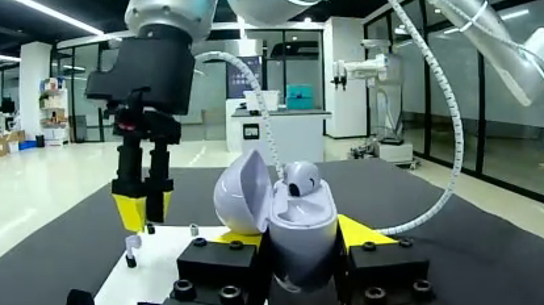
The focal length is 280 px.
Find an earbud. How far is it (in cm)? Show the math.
Position in the image: (302, 178)
Opposite edges: (302, 162), (302, 196)
Span in pixels = 196 − 162 = 34 px
Real span ≈ 1.4 cm
Depth = focal length × real span / span in pixels = 280 × 1.4 / 34 = 11.5 cm
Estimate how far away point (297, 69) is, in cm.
480.0
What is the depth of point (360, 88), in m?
4.508
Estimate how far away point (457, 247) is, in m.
0.262
